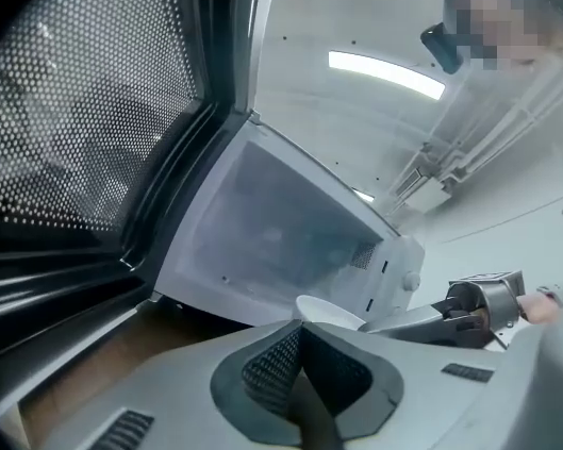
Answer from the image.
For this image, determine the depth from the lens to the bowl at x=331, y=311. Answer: That's 156mm.
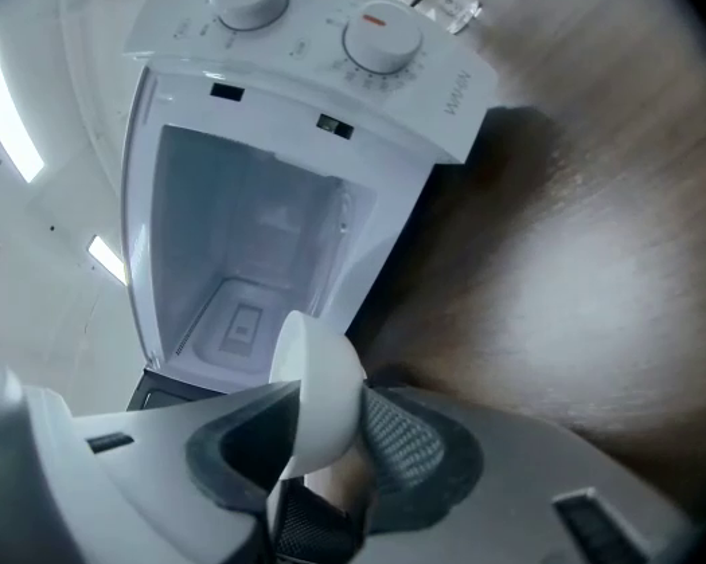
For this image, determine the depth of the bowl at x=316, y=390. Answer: That's 94mm.
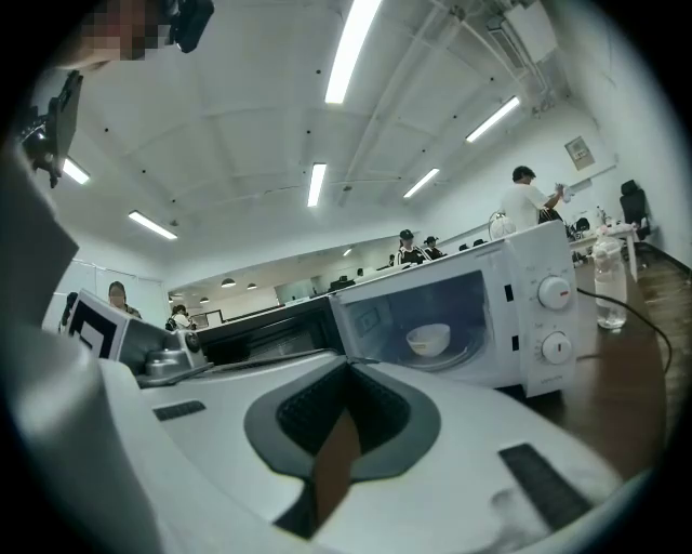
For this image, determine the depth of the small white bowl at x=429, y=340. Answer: That's 287mm.
